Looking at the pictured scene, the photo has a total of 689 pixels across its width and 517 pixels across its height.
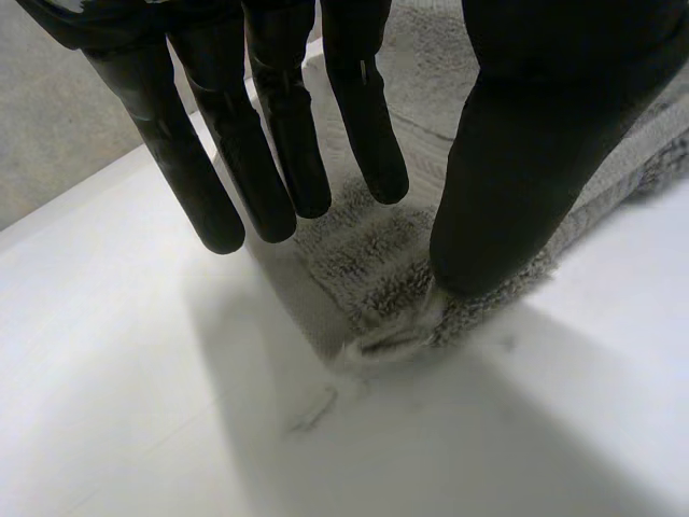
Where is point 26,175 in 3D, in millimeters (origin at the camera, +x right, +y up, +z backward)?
(-409, 112, -536)

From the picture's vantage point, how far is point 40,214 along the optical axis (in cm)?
51.6

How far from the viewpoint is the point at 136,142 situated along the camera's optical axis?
577 millimetres

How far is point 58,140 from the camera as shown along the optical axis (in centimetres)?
53.8

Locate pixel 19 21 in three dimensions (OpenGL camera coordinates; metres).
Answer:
(-0.371, 0.275, -0.479)

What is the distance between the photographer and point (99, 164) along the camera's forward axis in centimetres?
56.7

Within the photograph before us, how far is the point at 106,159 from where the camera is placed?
22.39 inches

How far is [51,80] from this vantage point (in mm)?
511

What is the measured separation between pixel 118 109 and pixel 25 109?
102mm

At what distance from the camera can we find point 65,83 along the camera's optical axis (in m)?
0.519

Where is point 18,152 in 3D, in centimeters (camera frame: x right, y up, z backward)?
(-40.9, 13.7, -52.3)

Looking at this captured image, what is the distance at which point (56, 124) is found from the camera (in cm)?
53.1

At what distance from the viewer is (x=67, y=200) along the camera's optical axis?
0.508 meters

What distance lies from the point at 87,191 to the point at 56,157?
0.310 ft
